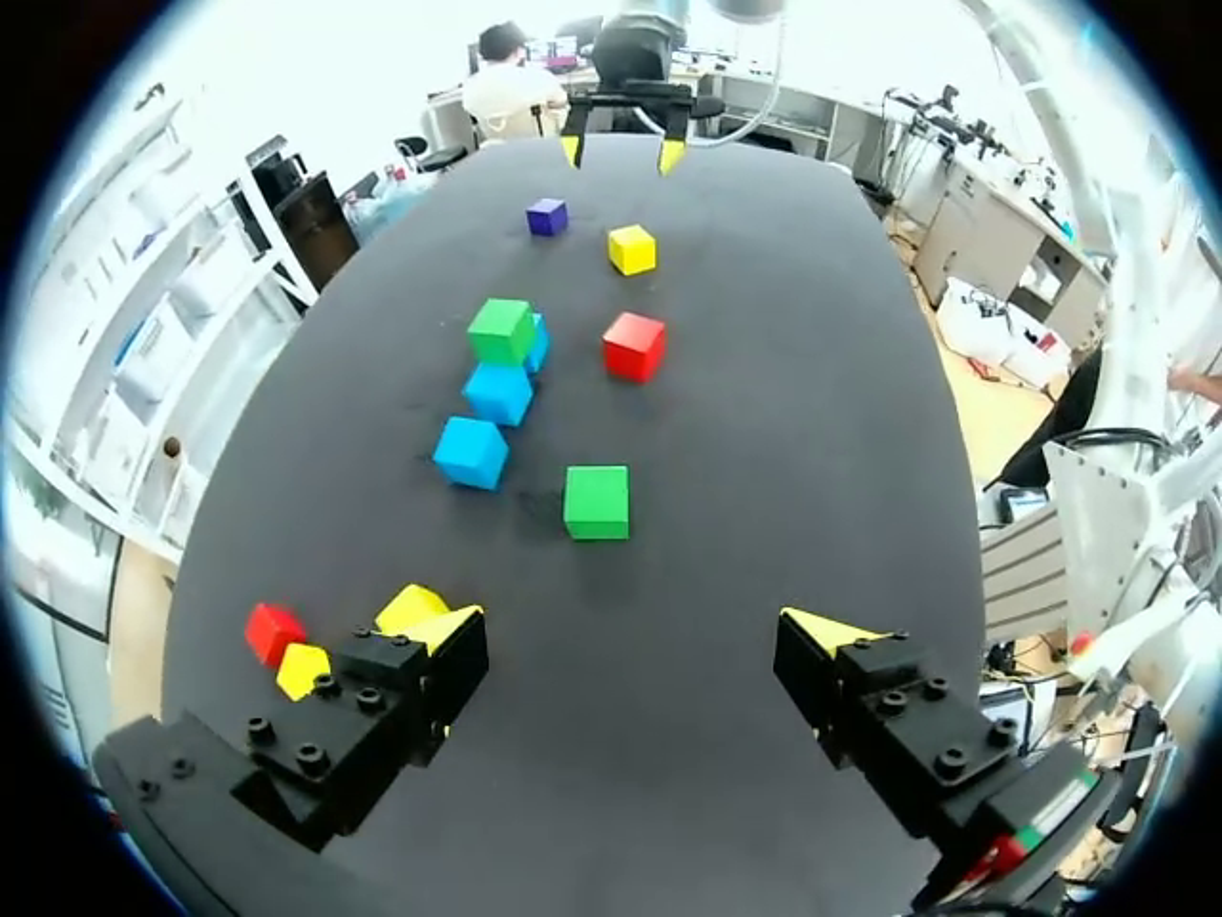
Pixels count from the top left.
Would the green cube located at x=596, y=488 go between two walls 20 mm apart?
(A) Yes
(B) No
(B)
